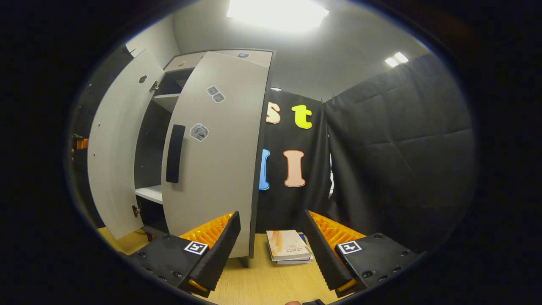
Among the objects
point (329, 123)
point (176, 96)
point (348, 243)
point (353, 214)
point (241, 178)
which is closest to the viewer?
point (348, 243)

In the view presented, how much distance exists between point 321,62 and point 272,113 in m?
1.16

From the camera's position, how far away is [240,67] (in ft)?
1.24

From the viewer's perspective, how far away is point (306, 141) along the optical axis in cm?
104.0

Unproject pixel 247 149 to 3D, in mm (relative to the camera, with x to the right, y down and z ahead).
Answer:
(-66, -17, 371)

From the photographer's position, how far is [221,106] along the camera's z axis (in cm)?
34.6

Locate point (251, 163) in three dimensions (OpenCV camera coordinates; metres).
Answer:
(-0.054, 0.027, 0.373)

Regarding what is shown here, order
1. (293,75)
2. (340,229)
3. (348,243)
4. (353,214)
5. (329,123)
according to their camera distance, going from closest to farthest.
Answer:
(348,243)
(340,229)
(353,214)
(329,123)
(293,75)

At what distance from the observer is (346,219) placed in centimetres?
71.8

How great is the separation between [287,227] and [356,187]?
591 mm

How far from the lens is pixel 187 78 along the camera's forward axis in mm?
497

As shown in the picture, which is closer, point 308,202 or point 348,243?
point 348,243

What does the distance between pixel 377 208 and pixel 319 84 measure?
1471mm

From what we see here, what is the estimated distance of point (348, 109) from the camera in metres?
0.87

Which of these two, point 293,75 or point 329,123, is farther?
point 293,75

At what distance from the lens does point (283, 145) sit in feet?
3.18

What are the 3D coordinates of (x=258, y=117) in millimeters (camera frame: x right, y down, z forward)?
(-38, -128, 385)

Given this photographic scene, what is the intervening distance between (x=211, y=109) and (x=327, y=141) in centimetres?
97.2

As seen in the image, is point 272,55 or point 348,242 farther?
point 272,55

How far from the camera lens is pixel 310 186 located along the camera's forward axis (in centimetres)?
96.7

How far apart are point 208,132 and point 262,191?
63.0 centimetres

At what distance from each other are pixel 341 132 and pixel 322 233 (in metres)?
1.00

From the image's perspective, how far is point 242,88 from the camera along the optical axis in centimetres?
37.1
